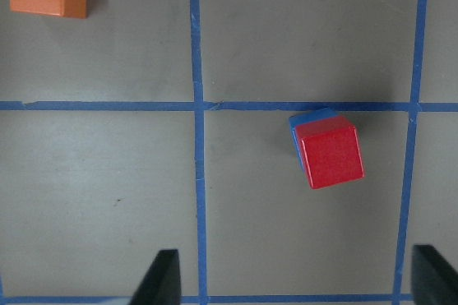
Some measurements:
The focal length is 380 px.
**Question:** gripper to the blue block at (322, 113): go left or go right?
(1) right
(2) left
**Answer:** 1

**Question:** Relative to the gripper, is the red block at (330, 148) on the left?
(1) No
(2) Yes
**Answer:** 1

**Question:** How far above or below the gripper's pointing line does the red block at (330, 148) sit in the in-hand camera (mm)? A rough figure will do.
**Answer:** Up by 12 millimetres.

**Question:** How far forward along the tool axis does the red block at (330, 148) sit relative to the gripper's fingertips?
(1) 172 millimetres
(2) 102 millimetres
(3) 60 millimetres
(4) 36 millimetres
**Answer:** 1

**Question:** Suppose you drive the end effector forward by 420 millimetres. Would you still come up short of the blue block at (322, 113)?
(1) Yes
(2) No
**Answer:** 2

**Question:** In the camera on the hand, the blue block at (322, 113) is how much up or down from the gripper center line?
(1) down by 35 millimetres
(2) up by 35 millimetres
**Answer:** 2

